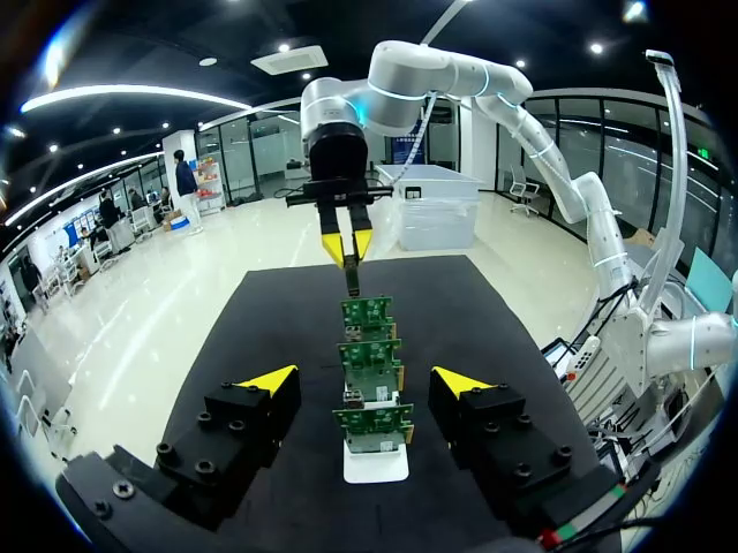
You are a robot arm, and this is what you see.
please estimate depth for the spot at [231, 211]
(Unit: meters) It's roughly 4.97 meters from the lens.
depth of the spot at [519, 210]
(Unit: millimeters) About 4216 millimeters.
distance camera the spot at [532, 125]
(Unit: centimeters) It's about 43 centimeters away.
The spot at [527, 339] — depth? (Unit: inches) Estimated at 16 inches.
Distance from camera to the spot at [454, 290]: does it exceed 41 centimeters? Yep.
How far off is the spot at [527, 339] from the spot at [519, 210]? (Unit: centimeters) roughly 496 centimeters
